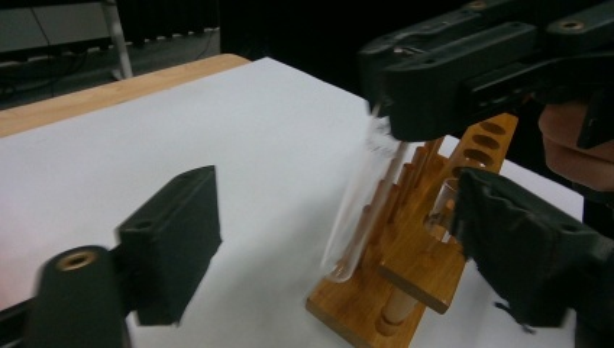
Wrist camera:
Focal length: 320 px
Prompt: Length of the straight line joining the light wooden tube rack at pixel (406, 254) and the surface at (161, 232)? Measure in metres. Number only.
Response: 0.125

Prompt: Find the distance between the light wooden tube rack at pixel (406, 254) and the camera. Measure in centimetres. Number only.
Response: 15.8

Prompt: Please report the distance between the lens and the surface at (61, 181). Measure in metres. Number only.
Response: 0.278

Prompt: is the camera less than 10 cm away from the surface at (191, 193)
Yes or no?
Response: yes

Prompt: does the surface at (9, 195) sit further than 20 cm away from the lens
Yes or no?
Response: yes

